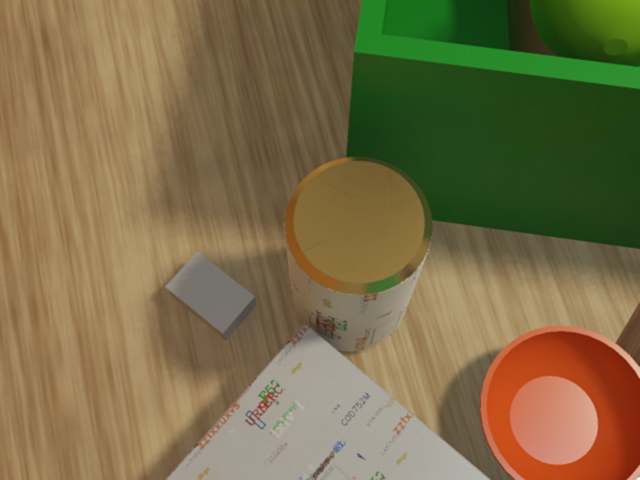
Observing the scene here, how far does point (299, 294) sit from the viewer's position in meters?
0.415

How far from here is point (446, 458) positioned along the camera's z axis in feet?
1.335

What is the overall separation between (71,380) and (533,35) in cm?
32.1

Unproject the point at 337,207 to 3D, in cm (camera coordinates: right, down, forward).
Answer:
(0.8, -1.4, 37.4)

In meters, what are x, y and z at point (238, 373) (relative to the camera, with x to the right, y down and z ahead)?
(-0.046, 0.075, 0.471)

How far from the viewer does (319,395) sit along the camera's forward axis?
417mm

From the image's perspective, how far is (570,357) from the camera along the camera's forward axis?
0.462 m

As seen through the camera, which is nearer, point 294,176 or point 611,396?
point 611,396

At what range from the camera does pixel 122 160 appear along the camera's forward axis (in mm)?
516

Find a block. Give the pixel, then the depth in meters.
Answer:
(211, 295), 0.468 meters

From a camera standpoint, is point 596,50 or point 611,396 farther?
point 611,396

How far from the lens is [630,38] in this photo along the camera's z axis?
39.4 cm

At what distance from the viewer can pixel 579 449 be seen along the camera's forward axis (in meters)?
0.454

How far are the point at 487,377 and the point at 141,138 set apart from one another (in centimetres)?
25.3

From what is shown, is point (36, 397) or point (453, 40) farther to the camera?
point (453, 40)

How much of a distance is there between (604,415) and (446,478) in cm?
11.0

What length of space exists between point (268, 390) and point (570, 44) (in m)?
0.224

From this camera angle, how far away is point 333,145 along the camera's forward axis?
20.47 inches
